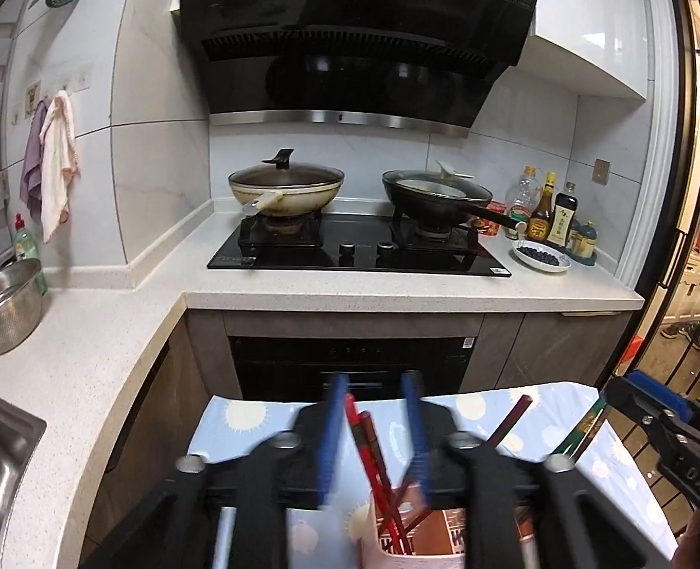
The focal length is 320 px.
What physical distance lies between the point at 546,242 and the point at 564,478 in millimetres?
1126

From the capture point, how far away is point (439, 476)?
68mm

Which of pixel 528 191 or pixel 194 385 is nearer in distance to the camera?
pixel 194 385

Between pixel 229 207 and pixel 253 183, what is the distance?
1.363 feet

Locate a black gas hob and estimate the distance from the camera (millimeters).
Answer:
[358, 257], 776 millimeters

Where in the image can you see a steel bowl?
(3,303)

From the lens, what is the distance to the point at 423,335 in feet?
2.304

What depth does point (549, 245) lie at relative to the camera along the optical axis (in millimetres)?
951

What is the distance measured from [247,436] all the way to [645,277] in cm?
120.0

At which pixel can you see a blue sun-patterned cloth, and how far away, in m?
(250, 416), 0.407 m

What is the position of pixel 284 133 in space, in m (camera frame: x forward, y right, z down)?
(0.993, -0.233, -0.522)

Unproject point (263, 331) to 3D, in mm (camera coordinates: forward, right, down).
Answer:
(668, -189, 101)

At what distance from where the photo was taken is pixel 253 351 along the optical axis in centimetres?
70.1

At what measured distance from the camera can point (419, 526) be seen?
242 millimetres

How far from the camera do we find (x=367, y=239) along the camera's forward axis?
2.924 ft

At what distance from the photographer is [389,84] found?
82.4 cm

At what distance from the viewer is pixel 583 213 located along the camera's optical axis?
1.002m

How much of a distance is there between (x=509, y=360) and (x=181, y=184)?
3.510 ft

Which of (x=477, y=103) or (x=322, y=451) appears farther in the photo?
(x=477, y=103)

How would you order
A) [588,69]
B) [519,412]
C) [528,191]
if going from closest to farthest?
[519,412] → [588,69] → [528,191]
